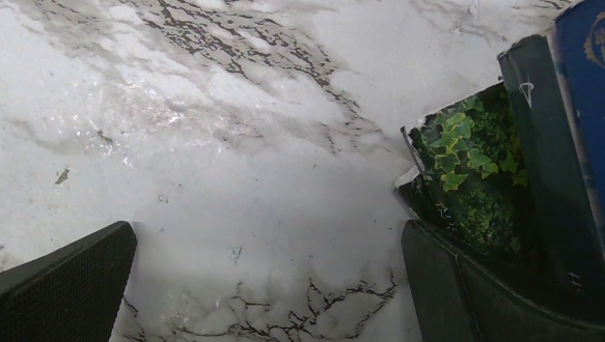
Question: Need to know if point column 480, row 324 is further from the camera than point column 537, row 18.
Answer: no

Question: What's the length of the vector from point column 362, row 61 to point column 542, row 253?
Answer: Somewhere around 8.3 centimeters.

Question: What is the depth value of point column 542, row 253?
Answer: About 12.8 centimeters.

Question: How far does the camera sit from point column 362, row 61?
Answer: It's roughly 15.8 centimeters from the lens.

Question: At what distance from the camera does point column 23, row 94 appear?
Answer: It's roughly 14.9 centimeters from the lens.

Question: the camera and point column 251, row 183 less than 30 centimeters apart?
Answer: yes

